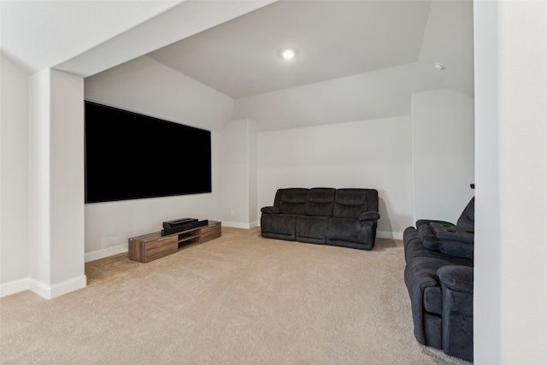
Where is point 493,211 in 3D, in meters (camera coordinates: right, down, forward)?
(0.64, 0.08, 0.68)

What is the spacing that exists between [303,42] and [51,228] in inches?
130

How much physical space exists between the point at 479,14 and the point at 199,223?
4.09 m

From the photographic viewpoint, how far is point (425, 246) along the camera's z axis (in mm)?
2172

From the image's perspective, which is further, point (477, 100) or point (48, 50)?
point (48, 50)

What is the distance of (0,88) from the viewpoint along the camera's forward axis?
7.30ft

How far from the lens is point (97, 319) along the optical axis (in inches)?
73.9

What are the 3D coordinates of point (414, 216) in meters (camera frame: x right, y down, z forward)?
(2.28, 0.56, 3.79)

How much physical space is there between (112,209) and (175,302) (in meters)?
2.08

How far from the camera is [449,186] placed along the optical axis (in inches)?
139

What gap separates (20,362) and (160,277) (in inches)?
49.2

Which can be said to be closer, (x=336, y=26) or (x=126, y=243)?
(x=336, y=26)

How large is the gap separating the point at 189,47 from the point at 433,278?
3.39 m

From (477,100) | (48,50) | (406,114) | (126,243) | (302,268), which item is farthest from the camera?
(406,114)

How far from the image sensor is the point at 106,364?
1425 millimetres

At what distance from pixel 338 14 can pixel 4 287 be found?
165 inches

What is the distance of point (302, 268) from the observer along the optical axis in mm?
2916

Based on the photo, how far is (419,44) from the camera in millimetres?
2820

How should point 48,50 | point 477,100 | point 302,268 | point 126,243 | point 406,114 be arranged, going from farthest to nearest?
point 406,114
point 126,243
point 302,268
point 48,50
point 477,100

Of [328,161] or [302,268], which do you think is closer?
[302,268]

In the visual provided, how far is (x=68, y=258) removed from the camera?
2.36m

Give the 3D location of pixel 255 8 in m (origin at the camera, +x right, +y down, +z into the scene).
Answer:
(-0.12, -1.12, 1.50)

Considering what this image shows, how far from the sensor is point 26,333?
1720 millimetres
